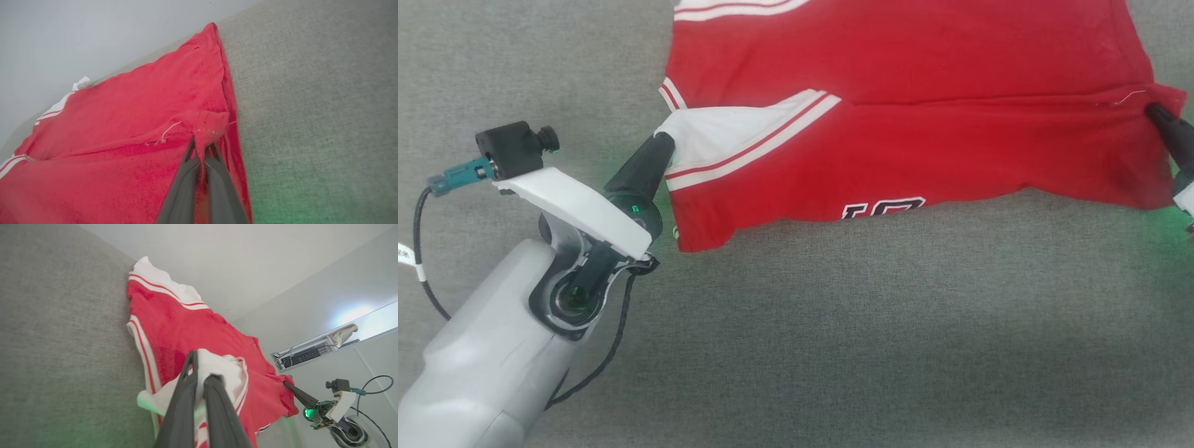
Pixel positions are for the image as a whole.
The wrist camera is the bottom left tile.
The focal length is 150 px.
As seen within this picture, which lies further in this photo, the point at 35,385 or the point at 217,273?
the point at 217,273

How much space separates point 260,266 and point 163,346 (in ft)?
1.51

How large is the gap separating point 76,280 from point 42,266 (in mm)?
30

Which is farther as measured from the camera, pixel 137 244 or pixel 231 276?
pixel 231 276

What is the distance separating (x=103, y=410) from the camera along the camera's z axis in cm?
11.9

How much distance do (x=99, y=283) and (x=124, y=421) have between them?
16.1 centimetres

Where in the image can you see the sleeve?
(224, 370)

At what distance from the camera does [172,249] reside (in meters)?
0.40

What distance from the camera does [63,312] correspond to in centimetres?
13.8

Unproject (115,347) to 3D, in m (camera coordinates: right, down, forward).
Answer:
(-0.085, 0.018, 0.156)

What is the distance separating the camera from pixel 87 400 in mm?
115

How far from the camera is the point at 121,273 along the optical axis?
0.23 meters

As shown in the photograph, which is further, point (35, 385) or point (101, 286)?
point (101, 286)

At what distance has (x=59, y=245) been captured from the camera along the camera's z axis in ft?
0.57

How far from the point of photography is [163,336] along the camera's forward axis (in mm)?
206

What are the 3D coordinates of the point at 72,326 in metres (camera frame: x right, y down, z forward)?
(-0.115, -0.004, 0.137)

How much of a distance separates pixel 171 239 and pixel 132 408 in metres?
0.38

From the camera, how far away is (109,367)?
0.14 metres
